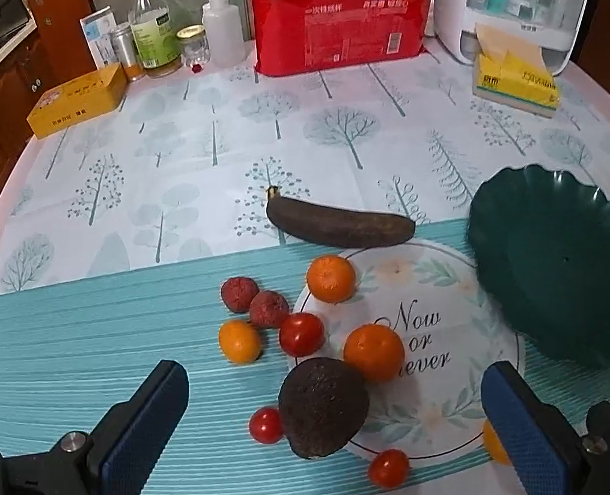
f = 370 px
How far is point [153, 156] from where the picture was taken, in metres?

0.440

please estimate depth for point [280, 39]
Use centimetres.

46.5

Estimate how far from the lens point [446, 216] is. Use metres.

0.353

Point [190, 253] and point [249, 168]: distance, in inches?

4.8

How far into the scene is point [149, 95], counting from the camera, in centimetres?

54.1

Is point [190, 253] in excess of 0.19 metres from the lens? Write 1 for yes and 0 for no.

1

